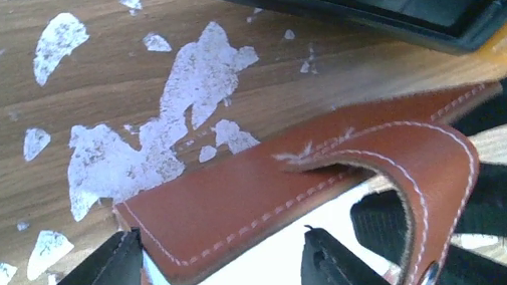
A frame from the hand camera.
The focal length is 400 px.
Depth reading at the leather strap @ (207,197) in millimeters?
121 mm
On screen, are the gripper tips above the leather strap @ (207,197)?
no
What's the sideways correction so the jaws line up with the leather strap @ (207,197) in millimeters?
left by 4 mm
